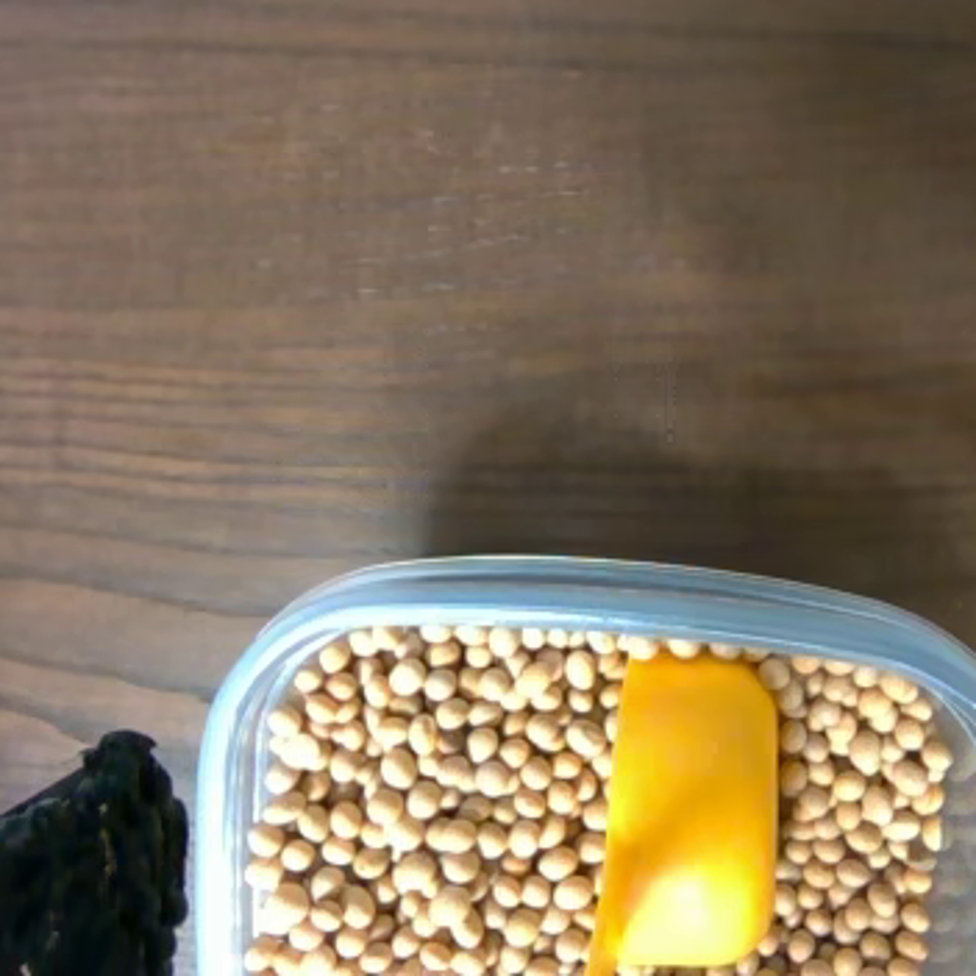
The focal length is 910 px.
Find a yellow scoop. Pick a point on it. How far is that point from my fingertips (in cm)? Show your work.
Where the fingertips would meet: pixel (596, 802), depth ≈ 9.5 cm
Yellow scoop: pixel (682, 916), depth ≈ 16.1 cm
Forward = object depth - fingertip depth = 16.1 - 9.5 = 6.6 cm
Right of the fingertips ≈ 1.5 cm
Down from the fingertips ≈ 4.5 cm
Straight-line distance = √(forward² + right² + down²) = √(6.6² + 1.5² + 4.5²) = 8.1 cm
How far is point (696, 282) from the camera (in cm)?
22.5
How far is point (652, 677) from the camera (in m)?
0.175
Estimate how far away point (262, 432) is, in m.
0.241
